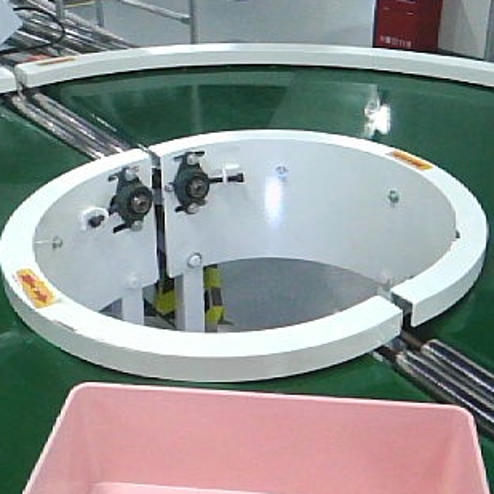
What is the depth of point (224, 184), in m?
1.319
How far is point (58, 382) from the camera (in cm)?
81.1
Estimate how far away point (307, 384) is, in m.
0.803
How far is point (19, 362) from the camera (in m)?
0.833
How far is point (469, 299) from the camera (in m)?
0.931
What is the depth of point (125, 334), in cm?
81.5
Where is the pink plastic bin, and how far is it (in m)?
(127, 477), 0.678 m
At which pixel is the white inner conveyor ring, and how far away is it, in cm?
(203, 254), 136.1 cm
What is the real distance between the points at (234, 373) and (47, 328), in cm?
21.7
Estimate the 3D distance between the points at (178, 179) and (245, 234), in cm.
17.6
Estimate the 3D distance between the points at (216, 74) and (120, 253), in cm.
66.8
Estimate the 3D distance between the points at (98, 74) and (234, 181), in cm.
55.0
